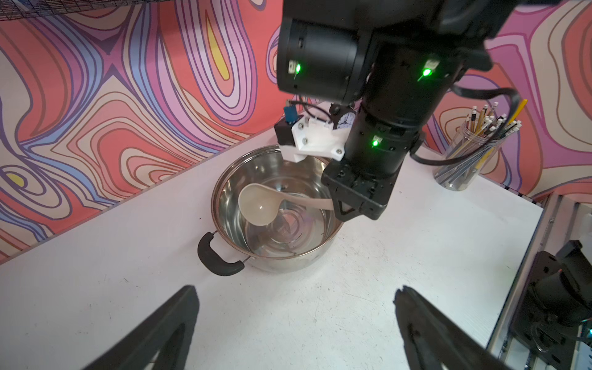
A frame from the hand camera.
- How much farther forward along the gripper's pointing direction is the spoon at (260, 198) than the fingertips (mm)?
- 291mm
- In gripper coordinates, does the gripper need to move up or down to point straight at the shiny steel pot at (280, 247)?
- down
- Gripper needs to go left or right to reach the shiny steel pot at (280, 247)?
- left
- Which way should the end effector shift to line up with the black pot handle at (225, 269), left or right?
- left
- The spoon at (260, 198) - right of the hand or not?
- no
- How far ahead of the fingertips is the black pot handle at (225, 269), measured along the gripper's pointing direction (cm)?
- 14.9cm
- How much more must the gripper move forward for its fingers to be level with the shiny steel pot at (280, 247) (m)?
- 0.274m
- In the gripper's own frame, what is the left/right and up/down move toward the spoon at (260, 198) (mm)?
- left by 73mm, down by 125mm
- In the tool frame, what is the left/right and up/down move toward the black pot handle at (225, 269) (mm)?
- left by 103mm, down by 150mm
